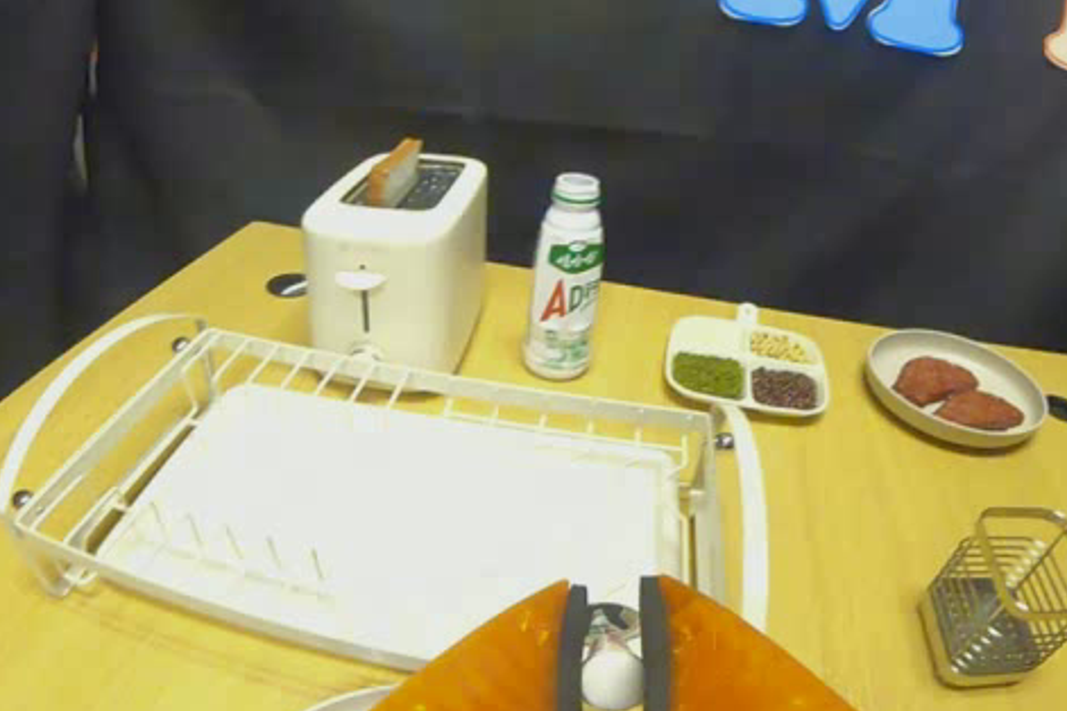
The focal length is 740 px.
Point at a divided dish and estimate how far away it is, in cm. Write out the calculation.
Position in the image: (748, 365)
Edge pixels: (670, 340), (828, 380)
Size in the image = sqrt((828 - 670)^2 + (380 - 340)^2) = 163 px
True size: about 16.2 cm
Depth = focal length * true size / size in the image = 740 * 16.2 / 163 = 73.5 cm
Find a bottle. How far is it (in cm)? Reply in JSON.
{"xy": [565, 277], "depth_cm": 58.0}
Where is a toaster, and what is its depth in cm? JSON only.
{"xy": [393, 259], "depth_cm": 51.7}
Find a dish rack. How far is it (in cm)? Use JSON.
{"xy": [381, 485], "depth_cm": 47.0}
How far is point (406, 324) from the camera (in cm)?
54.3
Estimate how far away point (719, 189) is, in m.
0.940
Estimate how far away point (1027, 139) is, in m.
0.910
